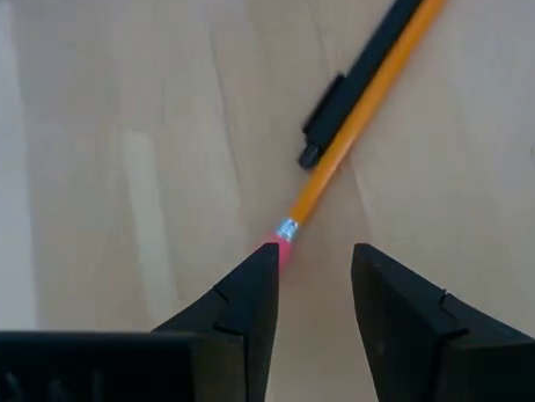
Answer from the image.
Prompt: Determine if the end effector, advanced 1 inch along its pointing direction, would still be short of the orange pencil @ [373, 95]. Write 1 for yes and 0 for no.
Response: 1

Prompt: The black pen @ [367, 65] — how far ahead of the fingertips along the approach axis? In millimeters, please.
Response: 66 millimeters

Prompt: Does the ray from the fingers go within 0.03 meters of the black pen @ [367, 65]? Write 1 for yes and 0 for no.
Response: 0

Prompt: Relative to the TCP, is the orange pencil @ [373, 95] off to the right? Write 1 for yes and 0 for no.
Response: 1

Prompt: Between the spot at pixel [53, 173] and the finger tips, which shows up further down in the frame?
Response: the finger tips

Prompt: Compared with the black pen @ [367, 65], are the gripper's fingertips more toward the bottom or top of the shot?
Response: bottom

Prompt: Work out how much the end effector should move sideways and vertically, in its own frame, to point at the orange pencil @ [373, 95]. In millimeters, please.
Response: right 26 millimeters, then up 42 millimeters

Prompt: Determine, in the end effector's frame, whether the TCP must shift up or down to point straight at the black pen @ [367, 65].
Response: up

